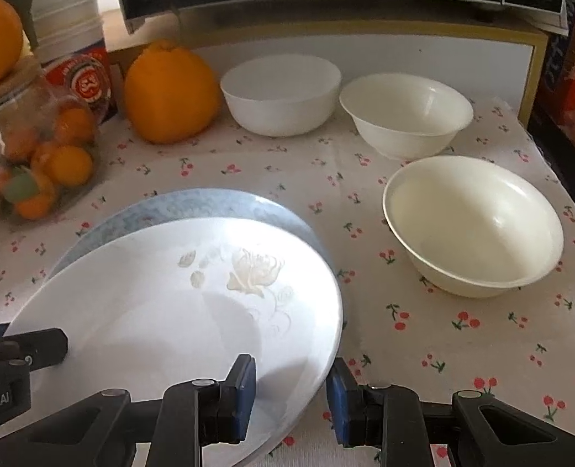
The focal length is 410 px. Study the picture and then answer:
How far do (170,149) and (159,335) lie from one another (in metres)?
0.232

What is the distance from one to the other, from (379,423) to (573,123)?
1.992ft

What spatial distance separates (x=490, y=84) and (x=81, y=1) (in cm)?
44.4

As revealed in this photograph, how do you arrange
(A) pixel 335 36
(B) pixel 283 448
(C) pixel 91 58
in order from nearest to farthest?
(B) pixel 283 448 → (C) pixel 91 58 → (A) pixel 335 36

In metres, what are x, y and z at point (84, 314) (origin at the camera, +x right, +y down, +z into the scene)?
(-0.095, 0.036, 0.174)

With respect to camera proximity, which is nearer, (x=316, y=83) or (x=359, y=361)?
(x=359, y=361)

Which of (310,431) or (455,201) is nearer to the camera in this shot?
(310,431)

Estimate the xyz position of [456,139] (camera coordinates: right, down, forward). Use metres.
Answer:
(0.153, -0.088, 0.348)

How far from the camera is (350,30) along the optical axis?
0.387m

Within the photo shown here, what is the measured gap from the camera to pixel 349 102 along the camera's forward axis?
1.097 feet

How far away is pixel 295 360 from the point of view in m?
0.143

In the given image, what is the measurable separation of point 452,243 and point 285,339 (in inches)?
6.13

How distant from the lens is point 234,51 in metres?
0.402

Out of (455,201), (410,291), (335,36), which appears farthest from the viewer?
(335,36)

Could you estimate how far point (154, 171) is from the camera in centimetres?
33.4

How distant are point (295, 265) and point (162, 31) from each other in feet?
1.190

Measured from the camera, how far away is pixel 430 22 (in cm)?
37.6

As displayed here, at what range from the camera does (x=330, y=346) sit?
132mm

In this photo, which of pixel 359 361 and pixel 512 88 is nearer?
pixel 359 361

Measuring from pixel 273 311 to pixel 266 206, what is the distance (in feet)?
0.286

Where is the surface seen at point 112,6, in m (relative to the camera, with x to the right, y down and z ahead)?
(-0.212, -0.282, 0.418)

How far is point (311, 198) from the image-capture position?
0.300 m

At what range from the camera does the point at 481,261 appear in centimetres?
24.6
